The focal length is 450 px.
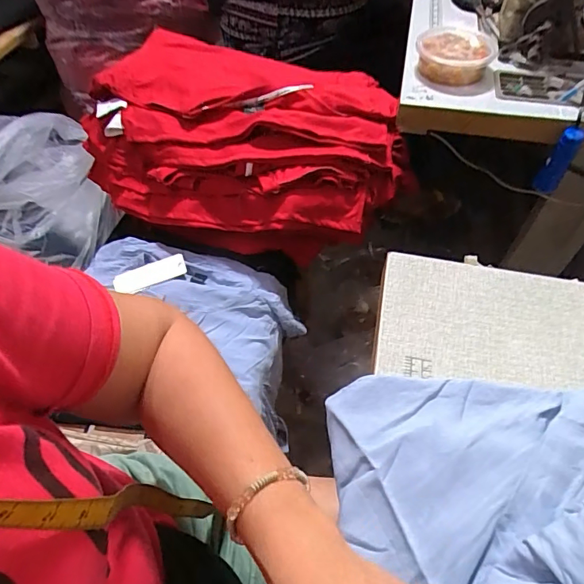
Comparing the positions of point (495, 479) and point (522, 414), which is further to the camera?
point (522, 414)

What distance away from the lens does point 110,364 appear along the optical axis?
11.13 inches

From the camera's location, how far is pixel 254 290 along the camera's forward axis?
746mm

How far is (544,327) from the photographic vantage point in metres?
0.408

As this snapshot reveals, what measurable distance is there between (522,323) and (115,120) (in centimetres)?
69.2

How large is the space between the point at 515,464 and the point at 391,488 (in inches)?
3.41

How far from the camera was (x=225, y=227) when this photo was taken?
29.90 inches

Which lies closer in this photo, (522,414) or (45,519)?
(45,519)

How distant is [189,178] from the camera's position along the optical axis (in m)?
0.742

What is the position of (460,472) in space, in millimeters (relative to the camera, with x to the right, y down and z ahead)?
(116, 124, 308)

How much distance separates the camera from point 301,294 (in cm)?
100.9

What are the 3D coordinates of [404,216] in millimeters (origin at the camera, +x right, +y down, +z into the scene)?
(368, -248, 1472)

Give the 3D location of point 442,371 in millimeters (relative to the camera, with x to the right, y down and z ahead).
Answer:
(128, 67, 379)

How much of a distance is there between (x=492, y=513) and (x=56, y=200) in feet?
3.804

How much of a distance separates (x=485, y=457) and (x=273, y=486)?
6.14 inches

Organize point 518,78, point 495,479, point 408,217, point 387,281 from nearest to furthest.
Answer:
point 495,479 → point 387,281 → point 518,78 → point 408,217

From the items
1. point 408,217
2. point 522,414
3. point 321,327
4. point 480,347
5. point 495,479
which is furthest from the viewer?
point 408,217

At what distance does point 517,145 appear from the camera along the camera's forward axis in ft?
2.199

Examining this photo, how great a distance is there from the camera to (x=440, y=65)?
0.650m

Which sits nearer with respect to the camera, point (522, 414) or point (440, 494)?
point (440, 494)

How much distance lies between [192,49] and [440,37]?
445 millimetres

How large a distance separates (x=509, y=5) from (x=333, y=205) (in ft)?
1.547

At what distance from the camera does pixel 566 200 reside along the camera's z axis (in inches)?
32.11
